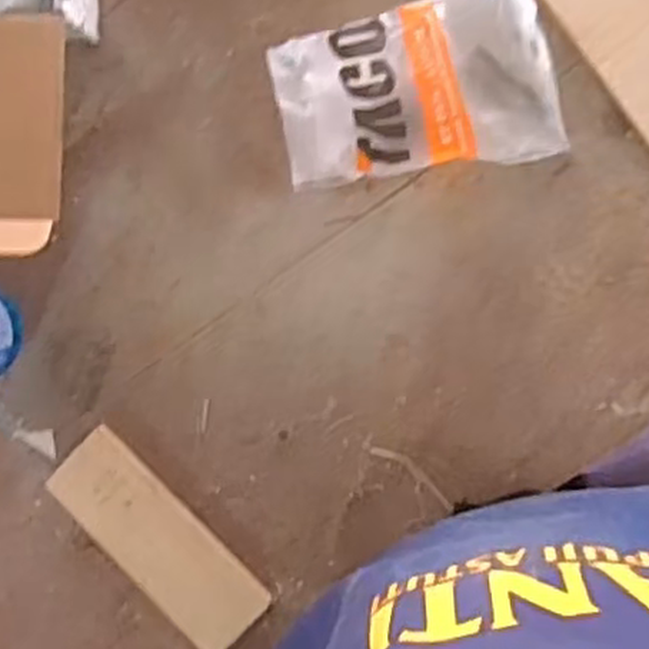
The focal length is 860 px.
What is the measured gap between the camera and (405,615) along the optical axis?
0.368 meters

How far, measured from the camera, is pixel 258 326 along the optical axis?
0.534 meters

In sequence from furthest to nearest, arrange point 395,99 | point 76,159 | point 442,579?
point 76,159, point 395,99, point 442,579

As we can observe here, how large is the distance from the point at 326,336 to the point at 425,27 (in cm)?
18.9

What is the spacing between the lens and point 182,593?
1.757 ft

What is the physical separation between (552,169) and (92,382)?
12.23 inches

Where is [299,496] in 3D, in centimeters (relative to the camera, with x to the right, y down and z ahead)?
(-1.7, 10.6, 54.4)

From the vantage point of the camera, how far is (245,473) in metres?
0.545

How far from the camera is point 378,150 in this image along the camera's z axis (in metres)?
0.502

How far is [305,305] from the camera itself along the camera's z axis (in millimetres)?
530

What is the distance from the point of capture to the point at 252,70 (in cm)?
52.6

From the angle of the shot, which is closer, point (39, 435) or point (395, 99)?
point (395, 99)

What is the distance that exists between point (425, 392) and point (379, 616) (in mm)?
182

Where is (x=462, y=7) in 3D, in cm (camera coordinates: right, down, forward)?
(7.8, -18.1, 49.3)

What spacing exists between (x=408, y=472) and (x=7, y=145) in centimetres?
30.5

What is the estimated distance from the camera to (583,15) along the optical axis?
1.679 ft

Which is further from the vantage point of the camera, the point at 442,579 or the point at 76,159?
the point at 76,159

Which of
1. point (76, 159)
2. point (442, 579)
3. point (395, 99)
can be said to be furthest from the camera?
point (76, 159)

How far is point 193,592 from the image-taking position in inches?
21.09

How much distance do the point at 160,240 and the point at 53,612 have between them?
0.252 meters

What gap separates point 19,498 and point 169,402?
0.395 feet

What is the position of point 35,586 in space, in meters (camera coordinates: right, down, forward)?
(-0.190, 0.171, 0.561)
